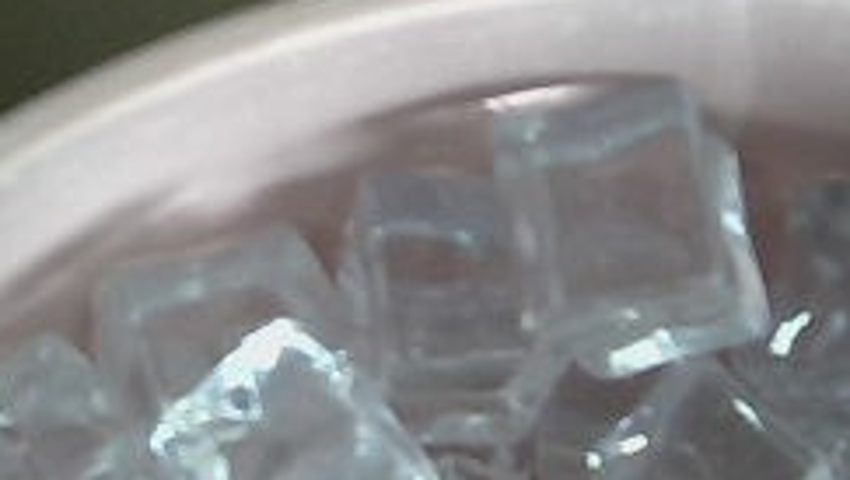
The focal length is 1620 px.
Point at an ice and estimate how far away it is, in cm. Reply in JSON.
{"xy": [624, 190], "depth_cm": 15.5}
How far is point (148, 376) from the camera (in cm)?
16.3
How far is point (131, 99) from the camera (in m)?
0.115
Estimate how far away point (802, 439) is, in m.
0.161
